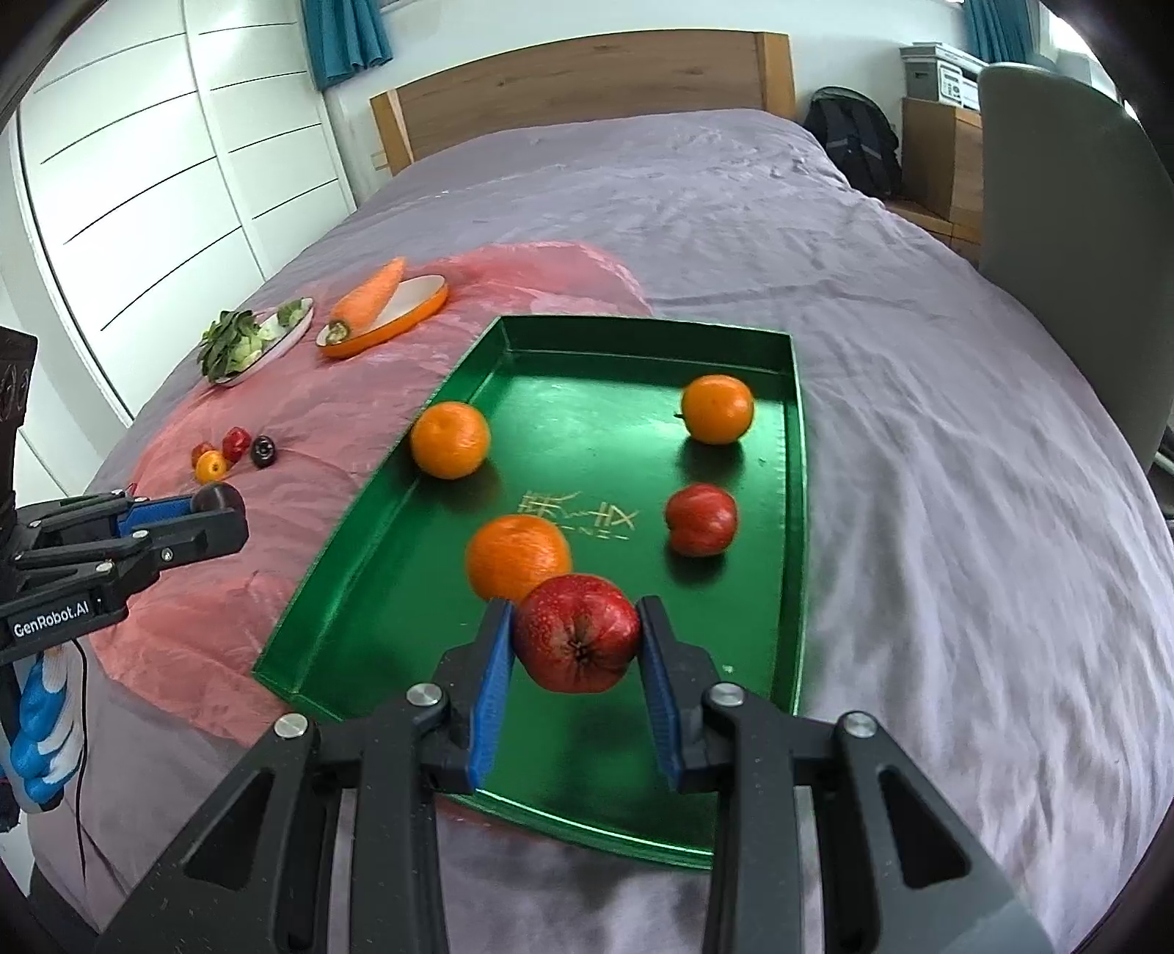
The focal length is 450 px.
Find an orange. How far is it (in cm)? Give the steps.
Pixel: (515, 551)
Endpoints: (470, 583), (558, 529)
Size in pixels = √((558 - 470)² + (583 - 529)²) = 103 px
Actual size ≈ 4.3 cm
Depth = focal length × actual size / size in pixels = 450 × 4.3 / 103 = 18.8 cm
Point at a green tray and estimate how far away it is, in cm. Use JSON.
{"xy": [580, 398], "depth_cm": 29.4}
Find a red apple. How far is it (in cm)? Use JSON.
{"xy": [577, 630], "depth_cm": 10.4}
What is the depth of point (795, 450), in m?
0.22
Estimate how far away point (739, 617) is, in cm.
18.0
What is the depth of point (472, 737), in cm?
7.2
